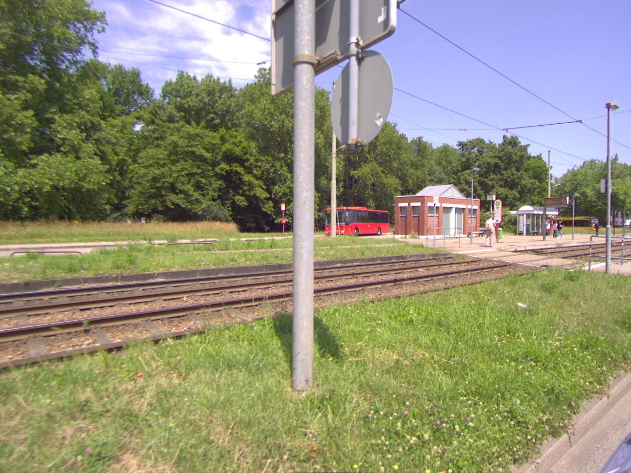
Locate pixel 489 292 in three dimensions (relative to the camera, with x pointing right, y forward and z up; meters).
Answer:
(2.74, 6.05, -0.84)

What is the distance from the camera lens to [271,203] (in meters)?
47.2

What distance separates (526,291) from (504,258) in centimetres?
864

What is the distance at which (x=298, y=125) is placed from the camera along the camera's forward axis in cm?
279

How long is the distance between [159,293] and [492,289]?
19.7 ft

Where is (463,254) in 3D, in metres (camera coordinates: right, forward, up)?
(6.29, 16.38, -0.72)

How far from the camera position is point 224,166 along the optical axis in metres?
45.2

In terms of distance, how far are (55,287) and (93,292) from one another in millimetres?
642

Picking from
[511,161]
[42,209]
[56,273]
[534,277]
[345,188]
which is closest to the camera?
[534,277]

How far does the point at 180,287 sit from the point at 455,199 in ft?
94.1

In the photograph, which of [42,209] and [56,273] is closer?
[56,273]

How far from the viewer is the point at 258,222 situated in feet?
171

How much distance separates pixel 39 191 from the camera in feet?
88.8

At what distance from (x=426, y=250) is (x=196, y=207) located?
3012 centimetres

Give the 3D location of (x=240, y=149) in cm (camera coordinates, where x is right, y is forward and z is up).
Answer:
(-859, 4529, 958)

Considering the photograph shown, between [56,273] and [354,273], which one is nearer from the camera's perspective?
[56,273]

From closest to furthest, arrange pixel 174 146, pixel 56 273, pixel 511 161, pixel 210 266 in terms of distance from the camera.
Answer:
1. pixel 56 273
2. pixel 210 266
3. pixel 174 146
4. pixel 511 161

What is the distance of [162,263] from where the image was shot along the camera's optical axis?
10.4 metres

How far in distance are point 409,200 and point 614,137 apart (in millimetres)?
20957

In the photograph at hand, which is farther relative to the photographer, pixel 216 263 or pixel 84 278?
pixel 216 263

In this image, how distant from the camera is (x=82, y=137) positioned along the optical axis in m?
34.3

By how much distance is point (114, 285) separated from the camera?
28.0 feet

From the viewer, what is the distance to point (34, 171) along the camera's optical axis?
27301 mm
